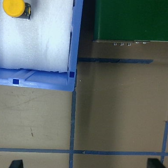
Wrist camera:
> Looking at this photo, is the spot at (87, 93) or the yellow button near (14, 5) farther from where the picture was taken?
The spot at (87, 93).
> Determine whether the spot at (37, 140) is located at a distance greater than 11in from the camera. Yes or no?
Yes.
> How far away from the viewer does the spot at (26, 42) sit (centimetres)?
42.5cm.
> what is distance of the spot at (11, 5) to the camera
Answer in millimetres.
352mm.
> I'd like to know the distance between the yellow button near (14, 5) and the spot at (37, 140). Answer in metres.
0.317m.
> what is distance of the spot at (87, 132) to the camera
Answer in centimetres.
50.6cm.
